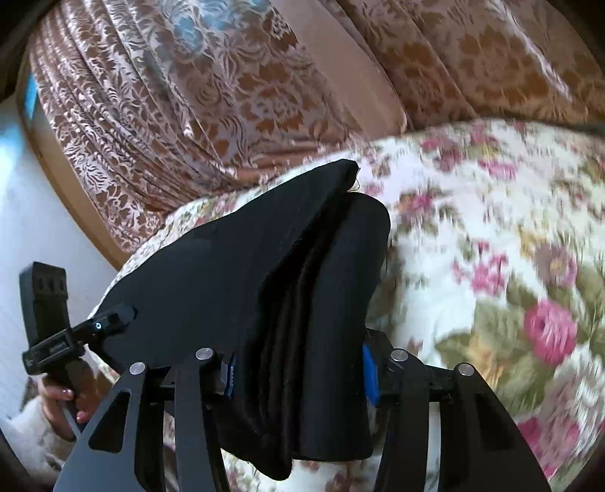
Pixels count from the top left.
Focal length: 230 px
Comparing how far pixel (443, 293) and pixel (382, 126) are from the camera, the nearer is pixel (443, 293).
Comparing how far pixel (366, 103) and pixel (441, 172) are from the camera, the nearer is pixel (441, 172).
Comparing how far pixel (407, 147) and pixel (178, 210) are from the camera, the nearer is pixel (407, 147).
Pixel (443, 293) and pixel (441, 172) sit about 20.5 cm from each other.
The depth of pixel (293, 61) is 39.4 cm.
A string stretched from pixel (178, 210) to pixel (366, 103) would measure 69.1 cm.
